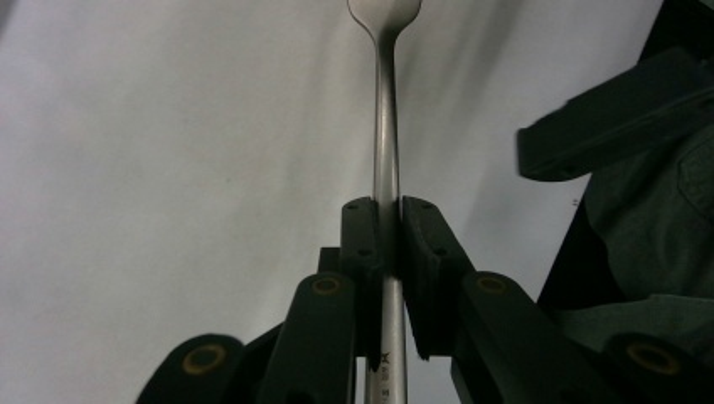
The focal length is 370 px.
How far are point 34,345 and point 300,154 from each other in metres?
0.125

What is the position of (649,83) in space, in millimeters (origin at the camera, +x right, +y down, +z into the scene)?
(69, -28, 86)

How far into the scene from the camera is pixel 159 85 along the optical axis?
0.460ft

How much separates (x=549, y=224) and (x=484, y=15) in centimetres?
9.5

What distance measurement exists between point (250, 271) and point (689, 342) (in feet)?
0.716

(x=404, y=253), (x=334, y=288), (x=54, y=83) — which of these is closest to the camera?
(x=334, y=288)

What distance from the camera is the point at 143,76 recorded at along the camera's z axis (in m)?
0.139

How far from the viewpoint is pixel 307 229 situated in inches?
5.87

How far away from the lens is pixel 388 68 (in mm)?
93

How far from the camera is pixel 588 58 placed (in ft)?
0.525

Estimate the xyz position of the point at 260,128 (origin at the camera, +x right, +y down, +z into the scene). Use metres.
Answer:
(-0.039, -0.029, 0.145)

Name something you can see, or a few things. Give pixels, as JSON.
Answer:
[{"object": "metal fork", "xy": [386, 152]}]

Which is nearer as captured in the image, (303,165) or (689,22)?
(303,165)

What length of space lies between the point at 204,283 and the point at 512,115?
0.479 ft

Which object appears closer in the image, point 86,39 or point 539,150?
point 539,150

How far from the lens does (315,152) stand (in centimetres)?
14.8

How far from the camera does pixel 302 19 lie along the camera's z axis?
0.145m

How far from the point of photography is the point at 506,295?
2.48 inches
